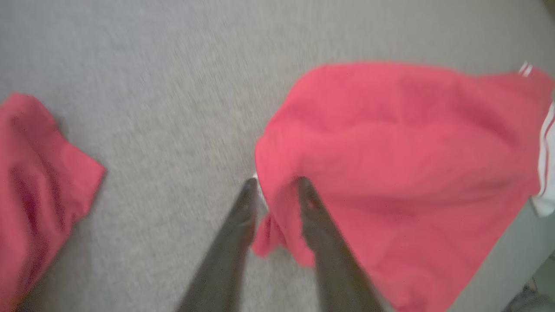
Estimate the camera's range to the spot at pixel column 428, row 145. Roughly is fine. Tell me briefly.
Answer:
It's roughly 171 millimeters from the lens.
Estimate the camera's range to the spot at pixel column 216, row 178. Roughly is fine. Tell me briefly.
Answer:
It's roughly 149 millimeters from the lens.
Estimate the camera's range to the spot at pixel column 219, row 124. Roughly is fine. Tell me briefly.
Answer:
It's roughly 157 millimeters from the lens.
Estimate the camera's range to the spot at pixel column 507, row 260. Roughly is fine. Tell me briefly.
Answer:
It's roughly 217 millimeters from the lens.
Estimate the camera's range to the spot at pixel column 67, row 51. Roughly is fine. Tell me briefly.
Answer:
It's roughly 145 millimeters from the lens.
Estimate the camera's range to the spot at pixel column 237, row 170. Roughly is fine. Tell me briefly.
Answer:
It's roughly 153 millimeters from the lens.
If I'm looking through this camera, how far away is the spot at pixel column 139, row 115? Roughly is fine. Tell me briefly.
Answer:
The camera is 146 millimeters from the spot at pixel column 139, row 115.
